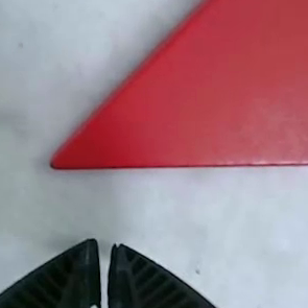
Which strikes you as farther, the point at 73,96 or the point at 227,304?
the point at 227,304

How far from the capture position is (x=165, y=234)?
0.409ft

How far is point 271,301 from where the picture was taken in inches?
5.26

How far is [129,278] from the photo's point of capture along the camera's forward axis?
108mm

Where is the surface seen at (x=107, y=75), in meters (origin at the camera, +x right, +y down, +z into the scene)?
(-0.011, -0.018, 0.111)

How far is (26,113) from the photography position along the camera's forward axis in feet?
0.368

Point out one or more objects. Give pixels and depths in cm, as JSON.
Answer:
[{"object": "red triangle", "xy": [247, 83], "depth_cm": 11.0}]

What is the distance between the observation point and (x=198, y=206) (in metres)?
0.123

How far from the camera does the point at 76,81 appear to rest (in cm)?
11.1

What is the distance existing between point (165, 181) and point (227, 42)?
0.120ft

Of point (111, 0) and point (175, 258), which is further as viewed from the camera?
point (175, 258)

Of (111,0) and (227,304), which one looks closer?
(111,0)

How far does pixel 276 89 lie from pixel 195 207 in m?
0.035

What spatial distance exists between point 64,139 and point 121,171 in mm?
16

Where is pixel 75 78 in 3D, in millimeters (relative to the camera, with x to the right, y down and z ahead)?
(-18, -18, 111)

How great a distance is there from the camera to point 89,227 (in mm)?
122

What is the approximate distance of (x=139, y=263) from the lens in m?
0.113
